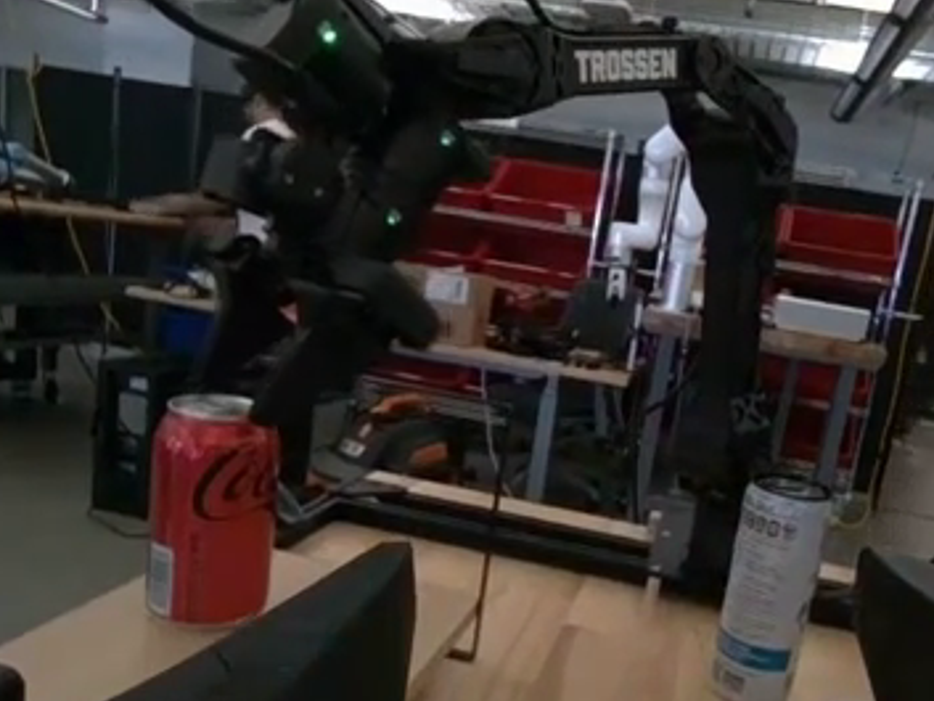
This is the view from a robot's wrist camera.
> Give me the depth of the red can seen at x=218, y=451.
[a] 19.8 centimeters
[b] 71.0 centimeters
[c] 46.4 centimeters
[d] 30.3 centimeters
c
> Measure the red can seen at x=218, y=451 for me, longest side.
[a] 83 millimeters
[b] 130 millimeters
b
